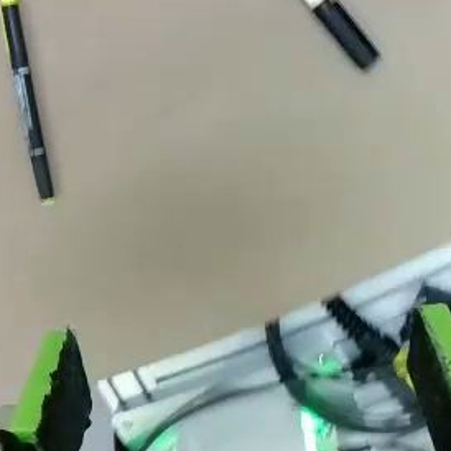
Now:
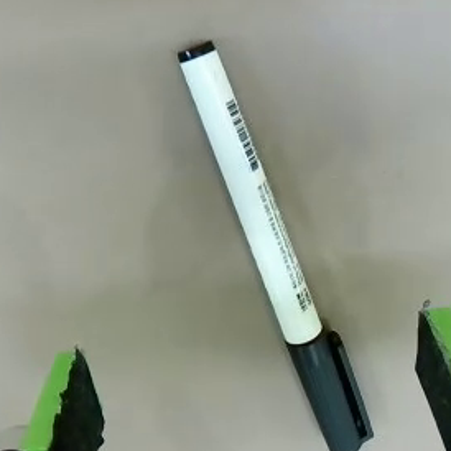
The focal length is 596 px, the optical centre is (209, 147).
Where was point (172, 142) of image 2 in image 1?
out of view
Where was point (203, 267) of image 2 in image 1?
out of view
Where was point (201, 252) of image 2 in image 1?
out of view
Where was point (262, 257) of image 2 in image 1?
out of view
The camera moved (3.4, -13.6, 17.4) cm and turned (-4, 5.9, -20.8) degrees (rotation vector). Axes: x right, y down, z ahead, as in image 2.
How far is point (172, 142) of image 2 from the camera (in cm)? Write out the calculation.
Match in image 1: out of view, so can't triangulate
Depth by eye ~ 16.1 cm
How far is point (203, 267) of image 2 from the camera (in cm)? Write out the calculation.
Match in image 1: out of view, so can't triangulate
Depth by eye ~ 17.1 cm
